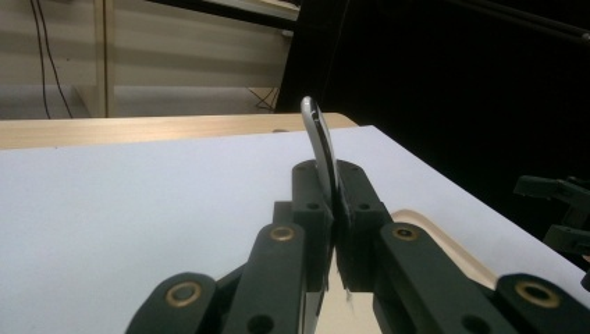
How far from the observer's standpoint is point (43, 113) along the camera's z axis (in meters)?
1.181

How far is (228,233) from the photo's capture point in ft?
1.029

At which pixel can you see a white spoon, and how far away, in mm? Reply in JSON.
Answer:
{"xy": [319, 139], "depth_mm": 89}

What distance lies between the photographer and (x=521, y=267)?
0.427 metres

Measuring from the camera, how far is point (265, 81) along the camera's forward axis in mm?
1816

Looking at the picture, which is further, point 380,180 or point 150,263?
point 380,180

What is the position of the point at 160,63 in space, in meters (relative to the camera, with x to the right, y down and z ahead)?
(-0.629, -0.485, 1.403)

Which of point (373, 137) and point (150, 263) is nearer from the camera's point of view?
point (150, 263)

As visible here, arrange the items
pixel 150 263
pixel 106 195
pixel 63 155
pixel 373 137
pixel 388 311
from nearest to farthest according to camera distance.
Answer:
pixel 388 311 → pixel 150 263 → pixel 106 195 → pixel 63 155 → pixel 373 137

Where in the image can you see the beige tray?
(433, 233)

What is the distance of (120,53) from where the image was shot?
1281mm

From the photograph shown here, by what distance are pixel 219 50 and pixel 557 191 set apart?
1.499 metres

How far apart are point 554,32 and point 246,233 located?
3.460 feet

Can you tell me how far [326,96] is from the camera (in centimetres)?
151.0

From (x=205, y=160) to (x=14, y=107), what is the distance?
1192 mm

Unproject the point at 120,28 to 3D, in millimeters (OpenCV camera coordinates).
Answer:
(-718, -569, 1229)

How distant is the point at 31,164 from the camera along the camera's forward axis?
30.4 cm

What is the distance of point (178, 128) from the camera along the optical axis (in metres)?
0.480

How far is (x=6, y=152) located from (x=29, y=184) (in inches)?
2.30
